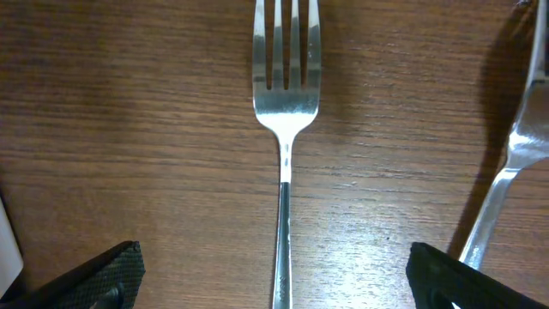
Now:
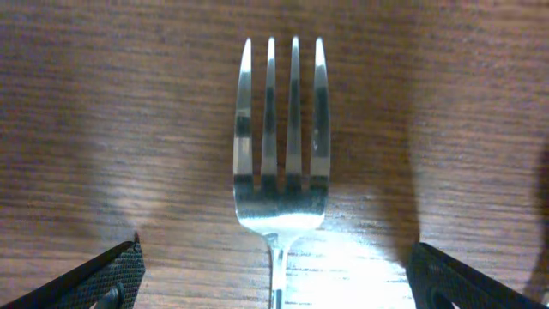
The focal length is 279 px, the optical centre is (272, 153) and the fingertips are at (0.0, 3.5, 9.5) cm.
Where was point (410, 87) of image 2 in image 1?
[381, 15]
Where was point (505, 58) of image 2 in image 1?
out of view
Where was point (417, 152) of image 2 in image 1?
[388, 68]
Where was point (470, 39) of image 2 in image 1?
out of view
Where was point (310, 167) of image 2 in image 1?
[306, 69]
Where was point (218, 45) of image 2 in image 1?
out of view
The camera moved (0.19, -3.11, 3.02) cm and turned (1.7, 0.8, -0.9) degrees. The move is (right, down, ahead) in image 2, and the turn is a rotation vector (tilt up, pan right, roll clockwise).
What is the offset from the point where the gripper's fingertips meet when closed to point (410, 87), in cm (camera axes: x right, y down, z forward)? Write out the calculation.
Same point in image 1: (381, 15)
Lens distortion: small
Corrected for the turn = (381, 15) rotated by (-1.7, -0.8, 0.9) degrees = (377, 28)
Shift in y = 28 - 87 = -59 px
Pixels from centre = 28 - 153 = -125 px
Depth = (focal length * move down - pixels from centre * move ahead) / shift = (279 * (-3.11) - (-125) * 3.02) / (-59) = (-867.69 - (-377.5)) / (-59) = -490.19 / (-59) = 8.3 cm
Right of the camera = (x - centre x) * depth / focal length = (410 - 272) * 8.3 / 279 = 4.1 cm
Down from the camera = (y - centre y) * depth / focal length = (87 - 153) * 8.3 / 279 = -2.0 cm
Offset = (right, down, depth) - fingertips = (4.1, -2.0, 8.3) - (0.0, 3.5, 9.5) = (4.1, -5.5, -1.2) cm
Between the fingers? no
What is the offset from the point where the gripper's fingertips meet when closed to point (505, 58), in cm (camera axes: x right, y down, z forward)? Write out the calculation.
Same point in image 1: out of view, so can't triangulate
Depth: about 8.0 cm
Right of the camera: about 6.8 cm
Down from the camera: about -2.7 cm
Offset = (right, down, depth) - fingertips = (6.8, -2.7, 8.0) - (0.0, 3.5, 9.5) = (6.8, -6.2, -1.5) cm
Between the fingers? no
